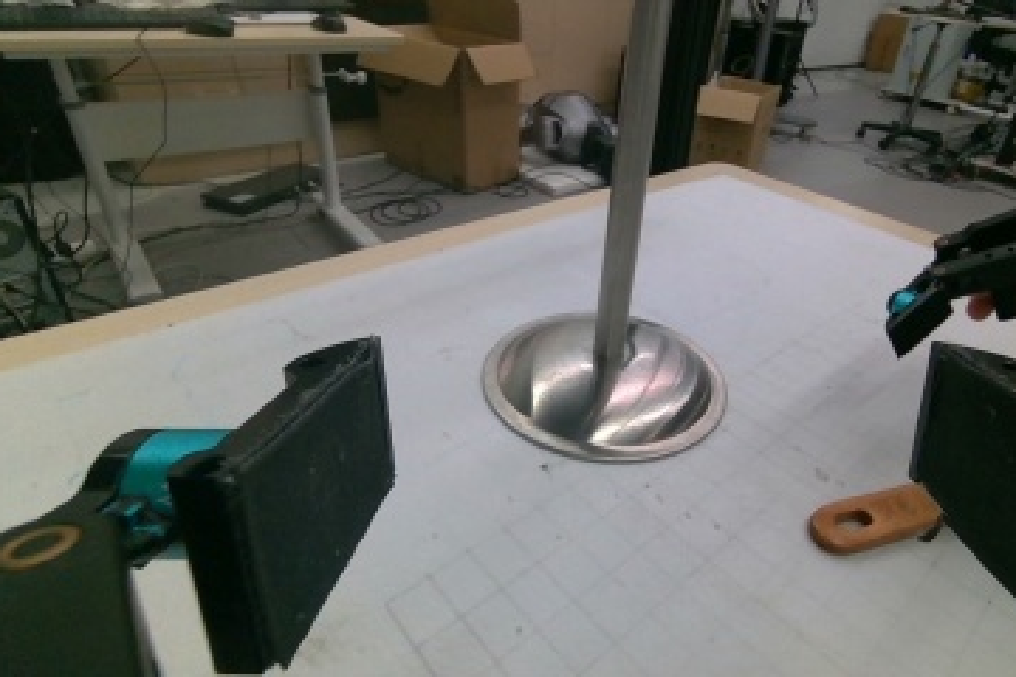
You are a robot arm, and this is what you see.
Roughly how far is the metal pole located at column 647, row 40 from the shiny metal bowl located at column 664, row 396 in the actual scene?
191mm.

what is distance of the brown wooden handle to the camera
290mm.

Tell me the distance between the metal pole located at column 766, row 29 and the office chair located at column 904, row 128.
962mm.

